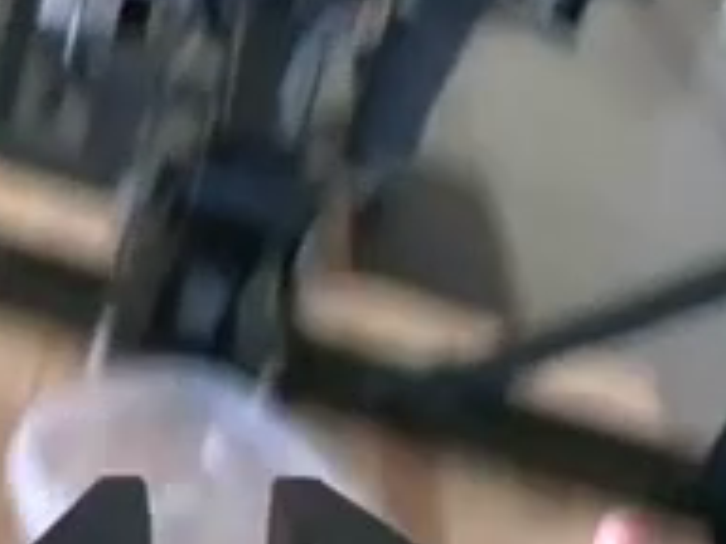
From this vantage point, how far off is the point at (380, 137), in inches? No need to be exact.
26
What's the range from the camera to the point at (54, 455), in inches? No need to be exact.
24
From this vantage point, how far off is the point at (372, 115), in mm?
655
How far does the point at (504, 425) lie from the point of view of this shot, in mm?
831
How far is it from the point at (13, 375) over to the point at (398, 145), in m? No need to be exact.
0.26
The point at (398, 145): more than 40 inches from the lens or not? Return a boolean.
false
